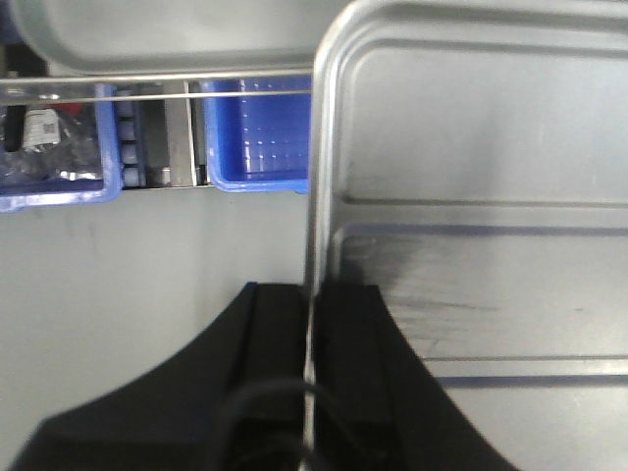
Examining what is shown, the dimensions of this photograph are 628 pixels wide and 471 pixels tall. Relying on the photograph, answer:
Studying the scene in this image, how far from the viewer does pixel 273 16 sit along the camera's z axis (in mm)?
223

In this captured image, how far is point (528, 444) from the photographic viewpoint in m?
0.146

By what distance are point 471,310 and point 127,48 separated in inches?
7.19

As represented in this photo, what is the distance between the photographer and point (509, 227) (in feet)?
0.417

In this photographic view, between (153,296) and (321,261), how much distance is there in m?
0.954

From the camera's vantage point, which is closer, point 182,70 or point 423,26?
point 423,26

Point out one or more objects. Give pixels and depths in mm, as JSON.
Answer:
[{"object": "tray", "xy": [470, 197], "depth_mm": 124}]

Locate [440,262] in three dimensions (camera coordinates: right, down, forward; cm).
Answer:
(3.6, 1.3, 12.7)

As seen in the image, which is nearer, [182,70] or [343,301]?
[343,301]

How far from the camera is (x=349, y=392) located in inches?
2.91

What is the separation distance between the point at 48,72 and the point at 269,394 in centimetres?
20.2

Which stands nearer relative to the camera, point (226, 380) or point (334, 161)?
point (226, 380)

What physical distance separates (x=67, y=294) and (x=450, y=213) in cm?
102.8

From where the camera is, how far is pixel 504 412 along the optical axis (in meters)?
0.143

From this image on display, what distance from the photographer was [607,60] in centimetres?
11.9

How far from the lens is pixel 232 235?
997 mm

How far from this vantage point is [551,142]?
0.122 m

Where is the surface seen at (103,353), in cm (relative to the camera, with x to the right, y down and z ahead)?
(-41.2, 28.9, 101.2)
